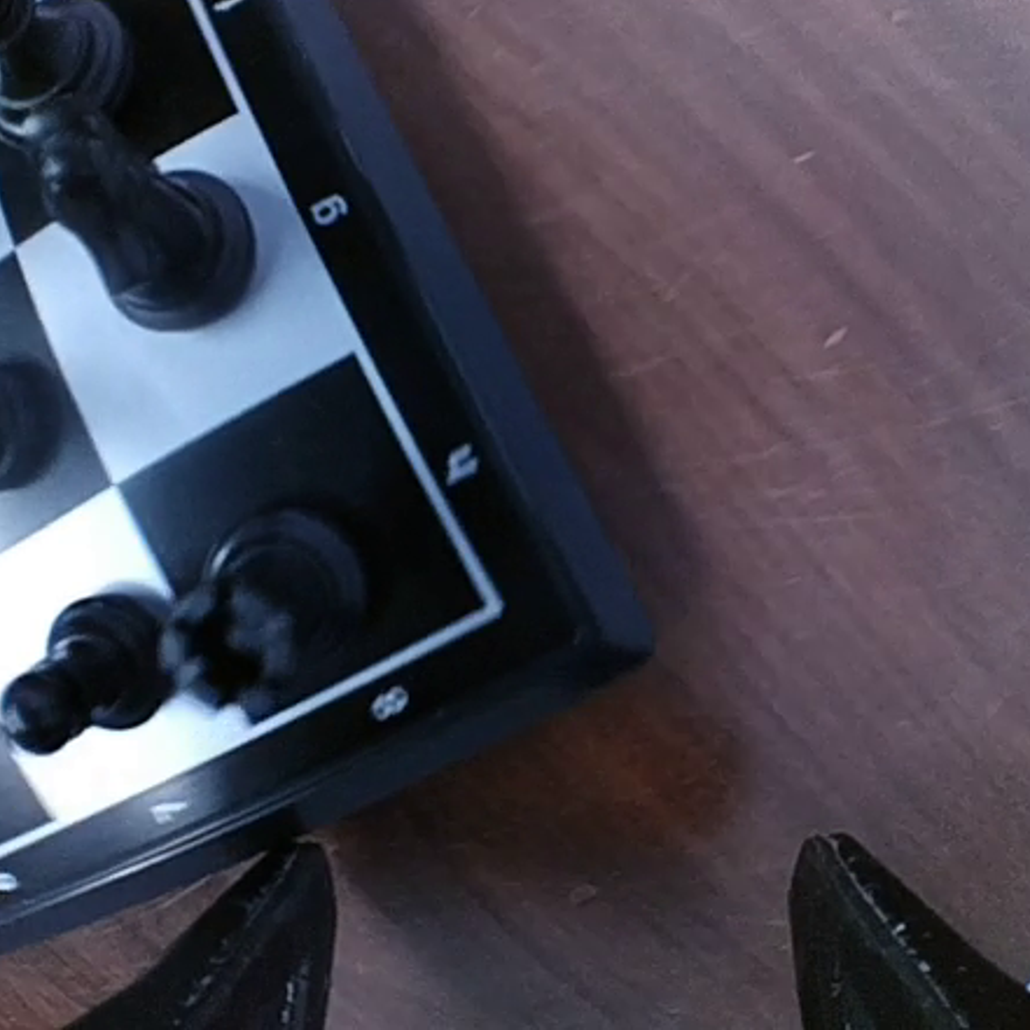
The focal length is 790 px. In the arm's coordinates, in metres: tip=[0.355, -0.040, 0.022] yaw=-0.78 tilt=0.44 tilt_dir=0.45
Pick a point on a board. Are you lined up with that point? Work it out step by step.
Board: pixel (360, 398)
Where the gripper would land: (549, 843)
Offset right in the picture ≈ -0.022 m
Offset up in the picture ≈ 0.062 m
Picture right, in the arm's axes = (cos(yaw), sin(yaw)) = (cos(-0.78), sin(-0.78)) = (0.711, -0.703)
Picture up, in the arm's axes = (-sin(yaw), cos(yaw)) = (0.703, 0.711)
Move = offset right × picture right + offset up × picture up = -0.022 × (0.711, -0.703) + 0.062 × (0.703, 0.711) = (0.028, 0.060) m
New position = tip + move = (0.355, -0.040) + (0.028, 0.060) = (0.383, 0.020) m
Length of the move = √(0.028² + 0.060²) = 0.066 m
Lined up (within 0.02 m)? 0.066 ≥ 0.02, so no
